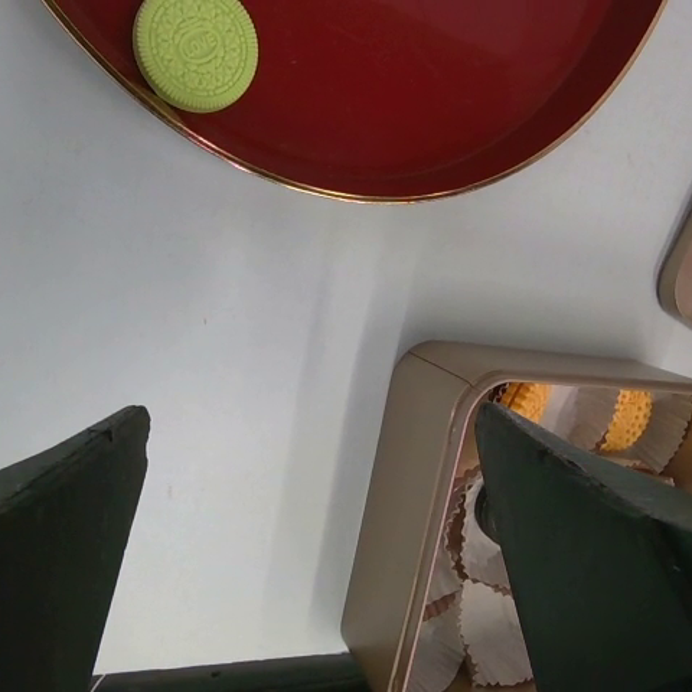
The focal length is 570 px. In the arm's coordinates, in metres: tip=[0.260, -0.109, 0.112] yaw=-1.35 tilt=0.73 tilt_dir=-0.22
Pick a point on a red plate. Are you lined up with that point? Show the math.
Red plate: at (378, 100)
Where the gripper would land, going straight down: (228, 340)
Offset right in the picture ≈ 0.066 m
Offset up in the picture ≈ 0.100 m
Picture right, in the arm's axes = (cos(yaw), sin(yaw)) = (cos(-1.35), sin(-1.35)) = (0.219, -0.976)
Picture up, in the arm's axes = (-sin(yaw), cos(yaw)) = (0.976, 0.219)
Move = offset right × picture right + offset up × picture up = 0.066 × (0.219, -0.976) + 0.100 × (0.976, 0.219) = (0.112, -0.043) m
New position = tip + move = (0.260, -0.109) + (0.112, -0.043) = (0.372, -0.152) m
Length of the move = √(0.112² + (-0.043)²) = 0.120 m
Lined up (within 0.02 m)? 0.120 ≥ 0.02, so no
